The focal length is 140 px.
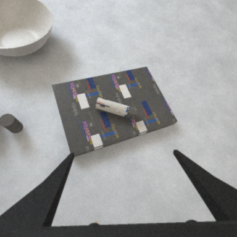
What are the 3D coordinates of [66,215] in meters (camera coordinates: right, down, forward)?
(-0.070, 0.129, 0.175)

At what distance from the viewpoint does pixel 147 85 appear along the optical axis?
27.9 centimetres

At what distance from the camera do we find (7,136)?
0.674 ft

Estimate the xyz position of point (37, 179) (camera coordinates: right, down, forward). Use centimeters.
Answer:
(-11.5, 8.7, 18.7)

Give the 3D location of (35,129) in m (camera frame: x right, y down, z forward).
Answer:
(-0.133, 0.019, 0.218)

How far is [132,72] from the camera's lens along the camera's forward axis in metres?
0.287

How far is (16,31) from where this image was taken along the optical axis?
0.297 meters

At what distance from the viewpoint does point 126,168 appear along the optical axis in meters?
0.217

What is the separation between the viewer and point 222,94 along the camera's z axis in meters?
0.326

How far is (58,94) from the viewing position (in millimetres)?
237

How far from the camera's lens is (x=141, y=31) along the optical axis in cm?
37.5

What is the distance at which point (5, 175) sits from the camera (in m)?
0.182
